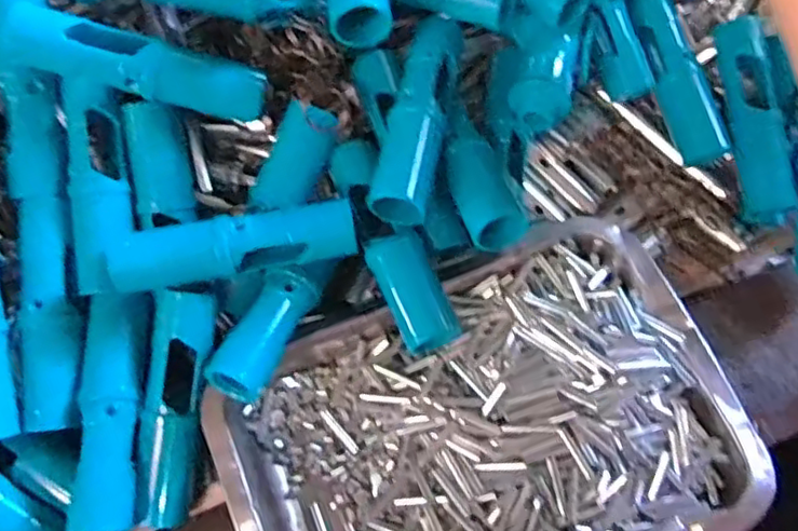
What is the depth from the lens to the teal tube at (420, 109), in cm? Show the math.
Edges: (442, 17), (390, 225)
Physical span across the line of sight ≈ 11.5 cm
Span in the image = √((442 − 390)² + (225 − 17)²) = 214 px
Focal length ≈ 690 px
Depth = focal length × physical span / span in the image = 690 × 11.5 / 214 = 37.1 cm
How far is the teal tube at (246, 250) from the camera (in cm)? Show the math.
Edges: (106, 269), (355, 225)
Physical span across the line of sight ≈ 12.7 cm
Span in the image = √((355 − 106)² + (269 − 225)²) = 253 px
Depth = focal length × physical span / span in the image = 690 × 12.7 / 253 = 34.6 cm
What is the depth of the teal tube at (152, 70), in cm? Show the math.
Edges: (10, 30), (265, 102)
Physical span across the line of sight ≈ 13.5 cm
Span in the image = √((265 − 10)² + (102 − 30)²) = 265 px
Depth = focal length × physical span / span in the image = 690 × 13.5 / 265 = 35.2 cm
